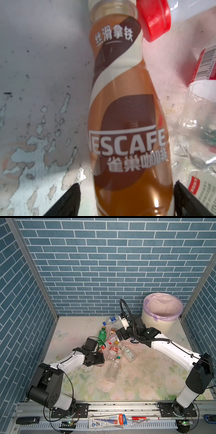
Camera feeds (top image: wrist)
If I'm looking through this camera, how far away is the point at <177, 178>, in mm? I'd say 140 mm.
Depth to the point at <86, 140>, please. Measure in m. Looks like 0.115 m.
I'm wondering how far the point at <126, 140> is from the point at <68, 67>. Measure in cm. ~7.7 cm
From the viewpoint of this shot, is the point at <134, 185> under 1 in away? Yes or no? no
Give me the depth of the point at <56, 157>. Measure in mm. Roughly 112 mm.
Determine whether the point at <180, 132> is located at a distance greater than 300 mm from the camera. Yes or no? no
